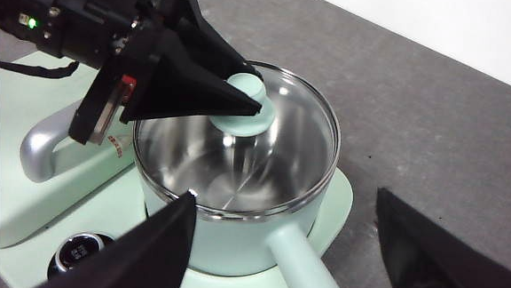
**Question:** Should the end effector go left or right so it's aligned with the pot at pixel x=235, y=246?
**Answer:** Left, that's it.

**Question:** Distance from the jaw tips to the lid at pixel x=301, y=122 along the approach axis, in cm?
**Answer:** Estimated 20.5 cm.

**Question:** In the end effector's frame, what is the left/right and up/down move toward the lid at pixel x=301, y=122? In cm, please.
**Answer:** You'd move 1.3 cm right and 6.2 cm down.

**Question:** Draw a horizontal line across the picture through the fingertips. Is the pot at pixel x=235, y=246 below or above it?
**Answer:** The pot at pixel x=235, y=246 appears below the fingertips in the picture.

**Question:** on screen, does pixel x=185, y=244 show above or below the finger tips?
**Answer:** Pixel x=185, y=244 appears below the finger tips in the frame.

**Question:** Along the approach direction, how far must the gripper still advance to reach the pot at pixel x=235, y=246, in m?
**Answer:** I'd say 0.121 m.

